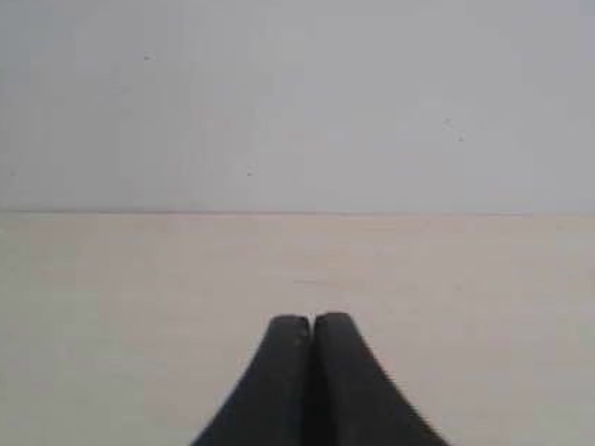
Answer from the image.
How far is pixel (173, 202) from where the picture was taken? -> 698 mm
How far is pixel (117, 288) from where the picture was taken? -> 563 mm
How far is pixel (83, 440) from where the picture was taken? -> 402 mm
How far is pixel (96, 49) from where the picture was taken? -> 644 mm
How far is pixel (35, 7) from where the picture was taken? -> 633 mm
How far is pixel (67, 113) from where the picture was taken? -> 669 mm
